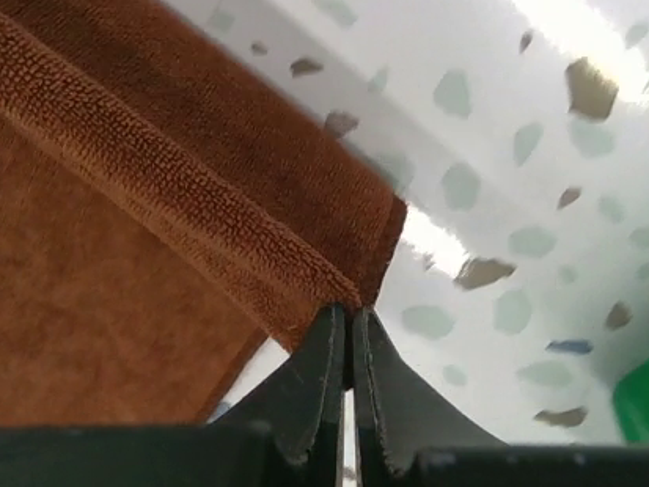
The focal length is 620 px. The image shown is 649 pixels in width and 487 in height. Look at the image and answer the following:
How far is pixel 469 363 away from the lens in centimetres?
23.1

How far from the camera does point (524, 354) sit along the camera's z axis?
8.93 inches

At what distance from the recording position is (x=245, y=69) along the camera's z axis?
0.189m

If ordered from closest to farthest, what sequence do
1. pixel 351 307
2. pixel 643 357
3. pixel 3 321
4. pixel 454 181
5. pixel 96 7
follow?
pixel 351 307
pixel 96 7
pixel 454 181
pixel 643 357
pixel 3 321

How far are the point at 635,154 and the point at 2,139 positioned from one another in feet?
0.677

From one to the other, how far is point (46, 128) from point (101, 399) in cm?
14.9

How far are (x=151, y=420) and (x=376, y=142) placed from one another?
15.0 centimetres

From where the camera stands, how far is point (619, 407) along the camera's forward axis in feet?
0.715

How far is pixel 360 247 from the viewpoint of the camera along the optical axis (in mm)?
168

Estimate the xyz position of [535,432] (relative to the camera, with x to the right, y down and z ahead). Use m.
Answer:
(0.084, 0.076, 0.243)

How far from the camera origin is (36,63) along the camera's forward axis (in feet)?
0.454

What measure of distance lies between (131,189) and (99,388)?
141mm

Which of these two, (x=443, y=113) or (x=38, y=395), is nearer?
(x=443, y=113)

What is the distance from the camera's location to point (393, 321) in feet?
0.745

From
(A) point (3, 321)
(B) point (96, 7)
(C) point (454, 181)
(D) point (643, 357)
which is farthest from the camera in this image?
(A) point (3, 321)

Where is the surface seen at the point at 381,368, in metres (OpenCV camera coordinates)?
(0.009, 0.021, 0.102)

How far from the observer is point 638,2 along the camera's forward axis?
0.560 ft

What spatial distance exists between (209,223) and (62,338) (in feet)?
0.446

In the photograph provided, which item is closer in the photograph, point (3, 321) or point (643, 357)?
point (643, 357)

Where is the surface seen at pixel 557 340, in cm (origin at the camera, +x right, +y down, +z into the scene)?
(8.5, 3.6, 22.3)

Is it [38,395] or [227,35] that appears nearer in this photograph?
[227,35]

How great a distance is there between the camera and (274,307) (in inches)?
5.85

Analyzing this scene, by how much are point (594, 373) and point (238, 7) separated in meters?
0.179
